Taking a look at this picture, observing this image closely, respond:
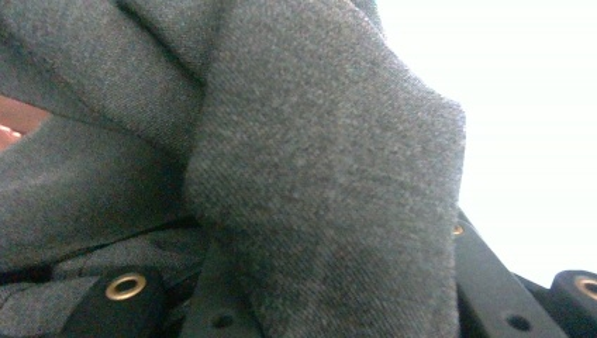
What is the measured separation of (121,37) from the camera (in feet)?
0.239

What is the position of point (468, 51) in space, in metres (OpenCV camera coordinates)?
(0.193, -0.134, 0.346)

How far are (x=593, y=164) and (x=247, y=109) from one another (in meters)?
0.398

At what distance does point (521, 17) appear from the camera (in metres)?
0.402

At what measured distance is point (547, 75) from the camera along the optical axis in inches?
14.12

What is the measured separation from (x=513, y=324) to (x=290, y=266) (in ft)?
0.142

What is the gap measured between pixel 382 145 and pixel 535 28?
484mm

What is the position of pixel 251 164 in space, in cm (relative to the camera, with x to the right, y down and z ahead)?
(-0.9, -0.1, 5.7)

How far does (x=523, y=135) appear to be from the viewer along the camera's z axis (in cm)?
30.5

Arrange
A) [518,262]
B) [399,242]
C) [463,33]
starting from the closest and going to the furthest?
[399,242] → [518,262] → [463,33]

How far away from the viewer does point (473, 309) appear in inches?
2.30

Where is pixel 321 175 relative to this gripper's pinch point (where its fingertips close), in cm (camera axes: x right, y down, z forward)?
(-0.5, -0.6, -5.7)

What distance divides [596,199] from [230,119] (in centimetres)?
37.6

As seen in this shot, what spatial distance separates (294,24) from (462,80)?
321mm

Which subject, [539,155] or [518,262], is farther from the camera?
[539,155]

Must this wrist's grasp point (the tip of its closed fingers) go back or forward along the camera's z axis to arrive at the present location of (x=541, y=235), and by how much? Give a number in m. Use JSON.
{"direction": "forward", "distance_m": 0.143}

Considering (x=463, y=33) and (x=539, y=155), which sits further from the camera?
(x=463, y=33)

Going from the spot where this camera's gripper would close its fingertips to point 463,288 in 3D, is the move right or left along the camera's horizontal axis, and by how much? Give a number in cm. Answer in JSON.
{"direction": "right", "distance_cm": 2.5}

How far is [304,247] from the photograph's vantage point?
5.6 centimetres

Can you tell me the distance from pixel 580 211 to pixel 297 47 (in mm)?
343

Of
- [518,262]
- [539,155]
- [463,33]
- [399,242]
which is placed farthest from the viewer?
[463,33]

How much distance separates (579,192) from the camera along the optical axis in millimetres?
288

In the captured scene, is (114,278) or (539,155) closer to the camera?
(114,278)

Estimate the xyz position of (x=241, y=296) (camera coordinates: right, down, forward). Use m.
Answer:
(-0.012, 0.026, 0.063)

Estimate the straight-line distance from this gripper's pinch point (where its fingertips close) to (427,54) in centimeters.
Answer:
28.3

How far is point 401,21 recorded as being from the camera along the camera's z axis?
343 millimetres

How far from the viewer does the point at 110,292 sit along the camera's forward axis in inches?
2.57
